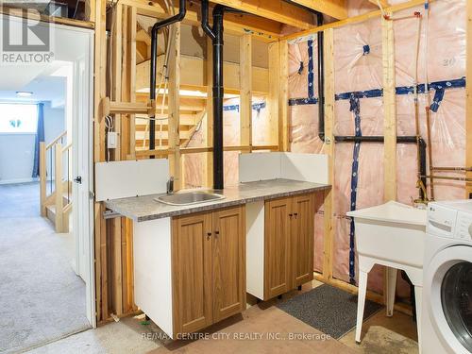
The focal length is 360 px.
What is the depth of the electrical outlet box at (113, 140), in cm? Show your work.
Edge pixels: (112, 131), (111, 148)
Physical size ≈ 11.8 cm
Size in pixels = √((112 − 111)² + (148 − 131)²) = 17 px
Distance from the camera = focal length × physical size / size in pixels = 360 × 11.8 / 17 = 249.9 cm
